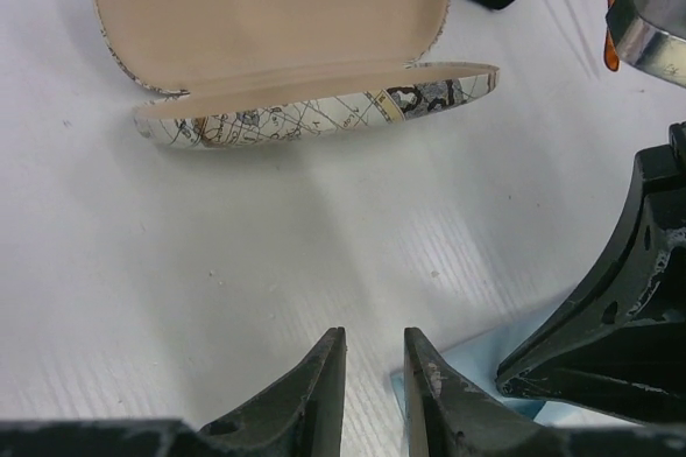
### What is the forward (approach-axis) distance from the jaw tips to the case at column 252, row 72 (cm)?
12.8cm

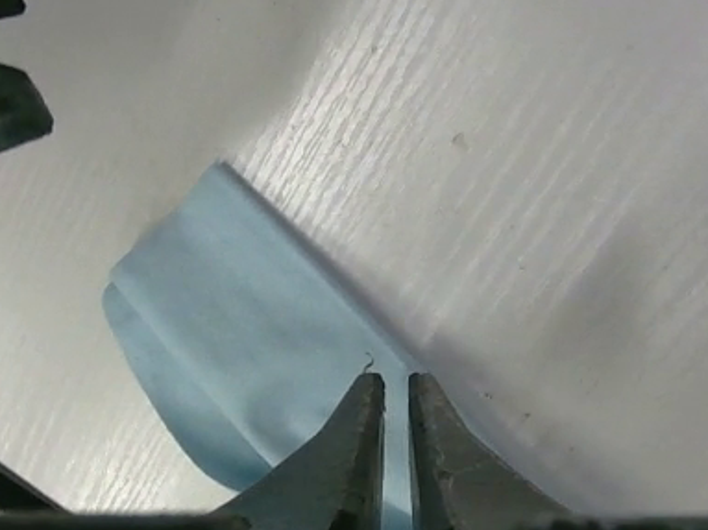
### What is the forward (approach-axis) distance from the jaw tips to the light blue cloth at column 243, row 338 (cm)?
2.6cm

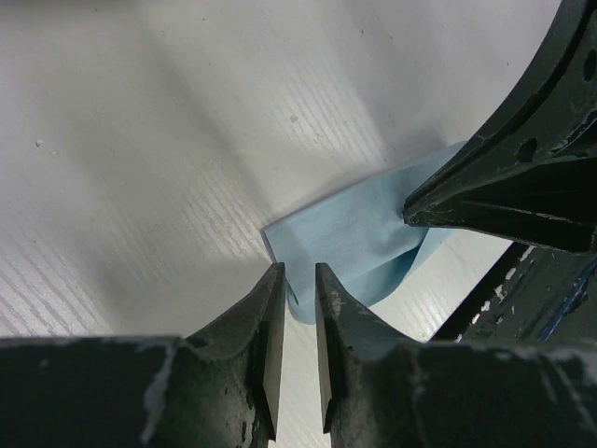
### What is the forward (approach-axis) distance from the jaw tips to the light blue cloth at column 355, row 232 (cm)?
3.6cm

